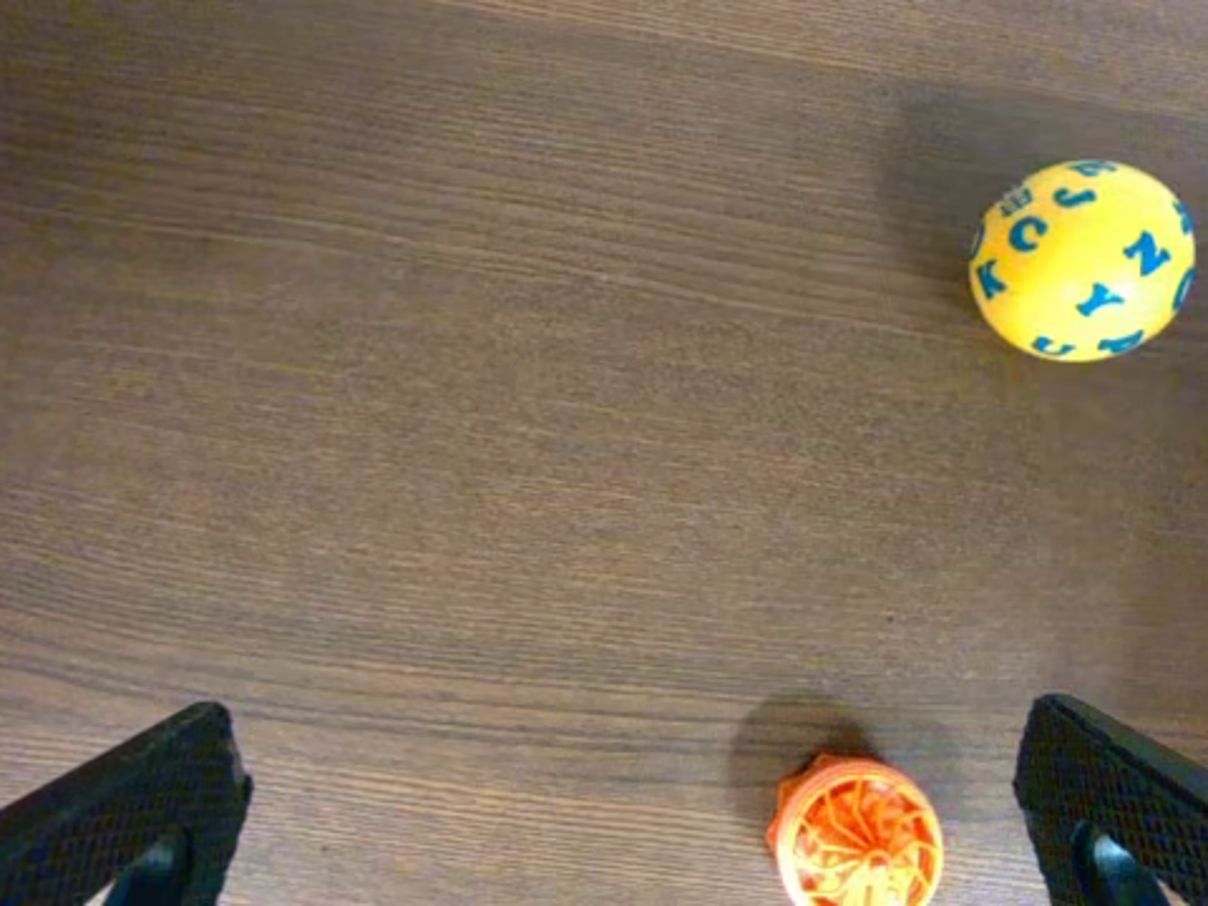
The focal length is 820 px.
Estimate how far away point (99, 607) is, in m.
0.273
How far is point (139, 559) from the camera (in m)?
0.276
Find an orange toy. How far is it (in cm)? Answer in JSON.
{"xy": [856, 839], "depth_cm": 24.8}
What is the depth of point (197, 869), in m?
0.086
